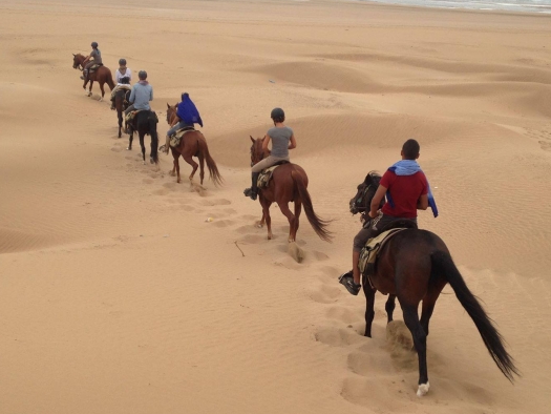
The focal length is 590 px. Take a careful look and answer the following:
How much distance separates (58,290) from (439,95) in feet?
60.7

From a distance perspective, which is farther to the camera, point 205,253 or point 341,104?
point 341,104

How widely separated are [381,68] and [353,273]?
73.8ft

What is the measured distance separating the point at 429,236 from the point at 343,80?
64.5ft

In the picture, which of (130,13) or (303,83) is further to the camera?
(130,13)

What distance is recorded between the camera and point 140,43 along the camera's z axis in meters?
30.5

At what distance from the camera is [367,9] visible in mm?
60897

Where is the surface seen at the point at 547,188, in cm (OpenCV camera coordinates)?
(560, -38, 1198)

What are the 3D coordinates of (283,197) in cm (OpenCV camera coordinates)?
(15, -17, 1000)

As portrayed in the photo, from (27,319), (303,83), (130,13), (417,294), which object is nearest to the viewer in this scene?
(417,294)

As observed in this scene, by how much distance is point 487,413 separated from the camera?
5.69 metres

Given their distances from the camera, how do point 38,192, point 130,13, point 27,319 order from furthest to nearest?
point 130,13 → point 38,192 → point 27,319

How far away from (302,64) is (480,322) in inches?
855

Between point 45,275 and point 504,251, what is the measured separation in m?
7.30

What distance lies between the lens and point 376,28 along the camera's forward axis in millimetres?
43205

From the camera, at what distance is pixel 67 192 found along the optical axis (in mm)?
12918

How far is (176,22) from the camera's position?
38.9 metres

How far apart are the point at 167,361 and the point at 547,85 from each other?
22.0 meters

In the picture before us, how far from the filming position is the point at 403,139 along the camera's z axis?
53.8 ft

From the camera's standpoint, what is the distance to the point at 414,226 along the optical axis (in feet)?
21.0

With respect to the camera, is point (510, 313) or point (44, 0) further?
point (44, 0)

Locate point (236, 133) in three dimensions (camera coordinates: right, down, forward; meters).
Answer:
(-1.10, -2.09, 16.93)

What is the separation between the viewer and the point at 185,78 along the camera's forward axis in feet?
79.0
